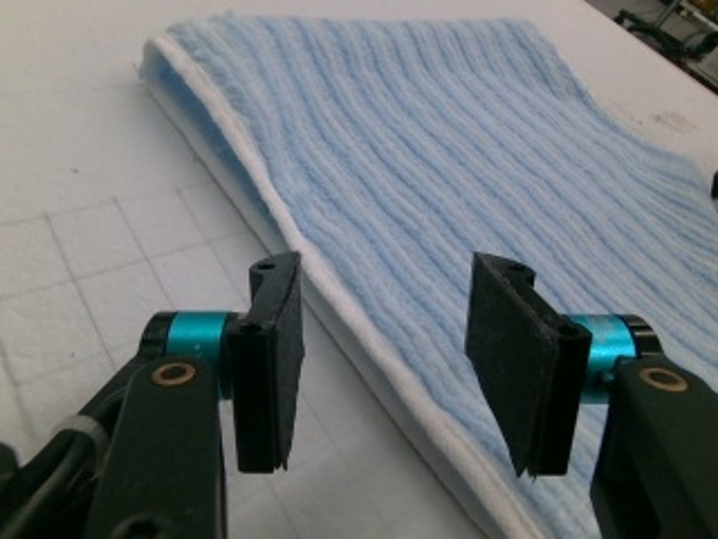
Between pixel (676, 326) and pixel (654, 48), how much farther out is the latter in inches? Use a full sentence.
The depth of pixel (654, 48) exceeds that of pixel (676, 326) by 110.5 inches.

